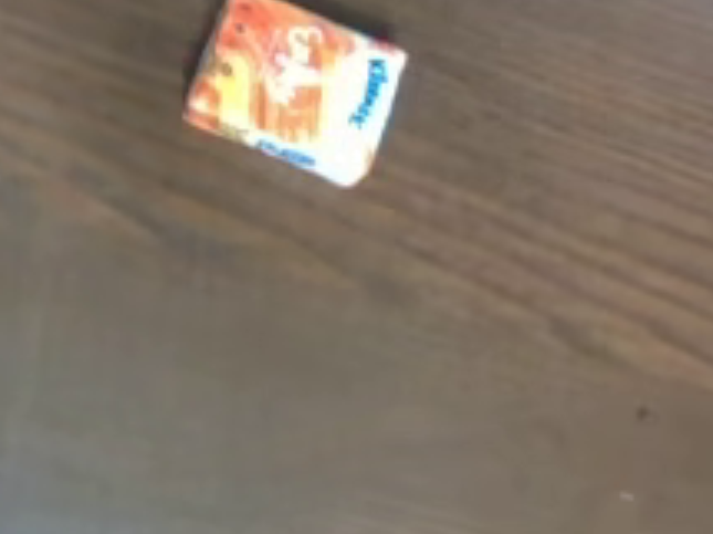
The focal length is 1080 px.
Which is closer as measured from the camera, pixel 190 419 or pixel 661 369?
pixel 190 419

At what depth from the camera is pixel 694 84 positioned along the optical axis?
506 mm

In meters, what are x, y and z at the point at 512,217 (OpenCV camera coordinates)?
(0.063, -0.020, 0.473)

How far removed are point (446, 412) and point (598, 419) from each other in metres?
0.07

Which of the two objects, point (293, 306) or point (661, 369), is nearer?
point (293, 306)

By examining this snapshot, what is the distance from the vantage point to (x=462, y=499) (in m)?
0.45

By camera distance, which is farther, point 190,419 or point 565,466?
point 565,466

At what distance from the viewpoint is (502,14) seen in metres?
0.49

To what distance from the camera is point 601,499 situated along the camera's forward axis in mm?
464

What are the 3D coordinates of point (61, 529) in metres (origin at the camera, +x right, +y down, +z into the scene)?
(-0.115, 0.102, 0.401)

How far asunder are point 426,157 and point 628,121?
3.68 inches

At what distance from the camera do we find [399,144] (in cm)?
46.4

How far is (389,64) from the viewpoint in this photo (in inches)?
17.10

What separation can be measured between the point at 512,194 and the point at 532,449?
0.353 ft

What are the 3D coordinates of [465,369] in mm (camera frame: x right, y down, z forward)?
(43, 43, 457)

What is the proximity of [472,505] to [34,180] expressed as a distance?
22.1cm

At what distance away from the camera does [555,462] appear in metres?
0.46

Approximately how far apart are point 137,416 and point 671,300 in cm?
23.4

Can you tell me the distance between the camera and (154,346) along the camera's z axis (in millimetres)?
422

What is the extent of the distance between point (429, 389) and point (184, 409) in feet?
0.34

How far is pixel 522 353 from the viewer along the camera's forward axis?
1.524 feet
